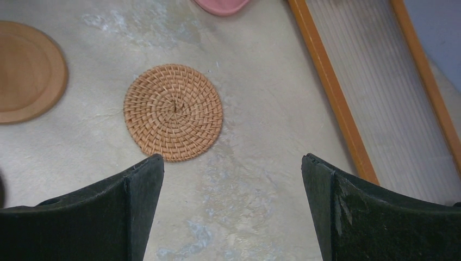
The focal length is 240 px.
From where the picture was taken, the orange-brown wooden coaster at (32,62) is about 207 mm away.
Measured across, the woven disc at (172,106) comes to 95 mm.
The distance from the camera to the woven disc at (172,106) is 238 mm.
